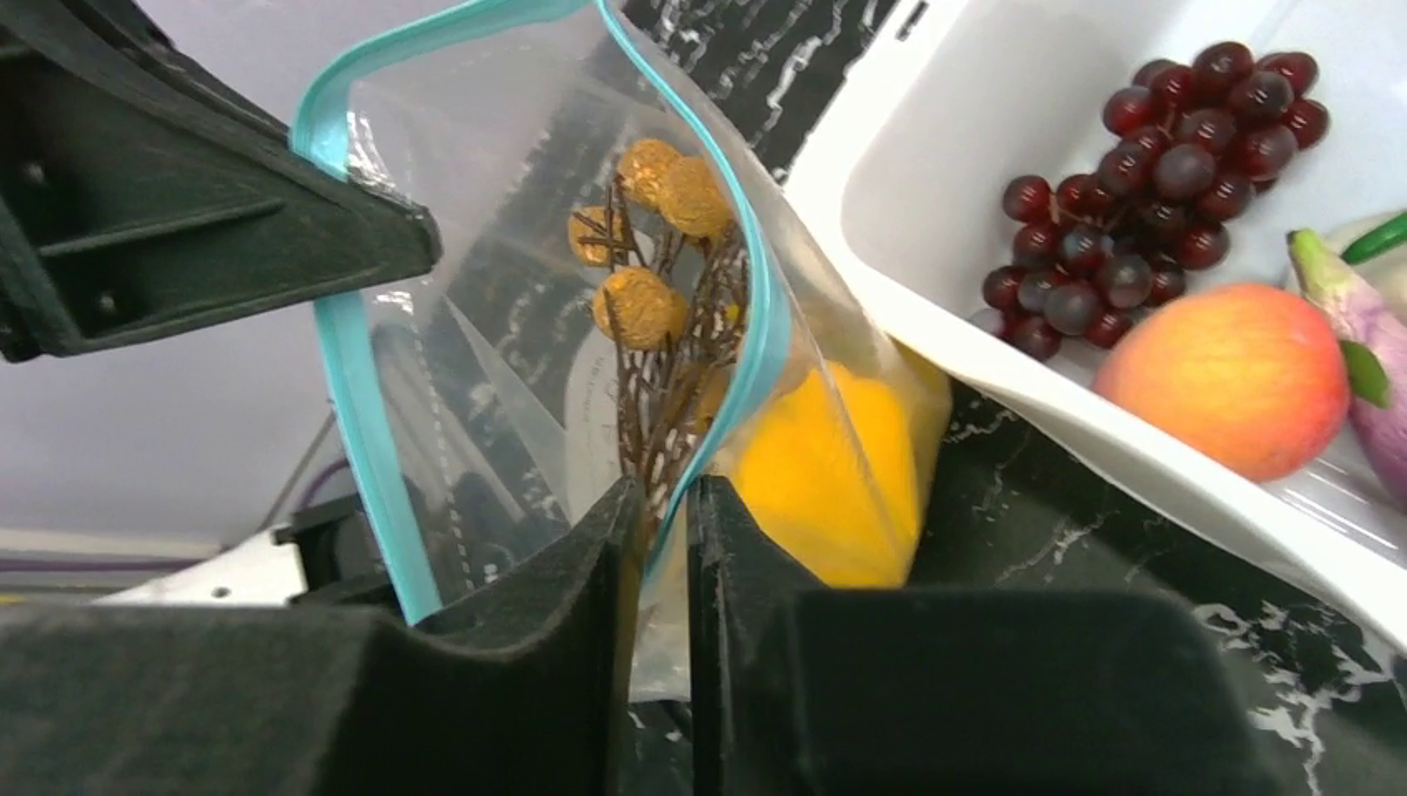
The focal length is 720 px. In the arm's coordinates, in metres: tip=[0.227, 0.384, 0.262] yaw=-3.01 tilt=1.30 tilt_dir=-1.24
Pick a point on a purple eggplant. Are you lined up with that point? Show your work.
Purple eggplant: pixel (1351, 302)
Spot straight below the gripper: (883, 557)
Gap right in the picture ~ 0.151 m
Gap up in the picture ~ 0.079 m
Picture right, in the arm's axes = (cos(yaw), sin(yaw)) = (cos(-3.01), sin(-3.01)) = (-0.991, -0.131)
Picture up, in the arm's axes = (-sin(yaw), cos(yaw)) = (0.131, -0.991)
Move = gap right * picture right + gap up * picture up = 0.151 * (-0.991, -0.131) + 0.079 * (0.131, -0.991) = (-0.139, -0.098) m
Target = tip + move = (0.227, 0.384) + (-0.139, -0.098) = (0.088, 0.286) m
Distance to move = sqrt((-0.139)**2 + (-0.098)**2) = 0.170 m
Lined up (within 0.02 m)? 0.170 >= 0.02, so no
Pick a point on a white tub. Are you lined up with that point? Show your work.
White tub: pixel (984, 78)
Spot straight below the gripper: (883, 557)
Gap right in the picture ~ 0.059 m
Gap up in the picture ~ 0.175 m
Picture right, in the arm's axes = (cos(yaw), sin(yaw)) = (cos(-3.01), sin(-3.01)) = (-0.991, -0.131)
Picture up, in the arm's axes = (-sin(yaw), cos(yaw)) = (0.131, -0.991)
Move = gap right * picture right + gap up * picture up = 0.059 * (-0.991, -0.131) + 0.175 * (0.131, -0.991) = (-0.036, -0.181) m
Target = tip + move = (0.227, 0.384) + (-0.036, -0.181) = (0.191, 0.203) m
Distance to move = sqrt((-0.036)**2 + (-0.181)**2) = 0.185 m
Lined up (within 0.02 m)? 0.185 >= 0.02, so no
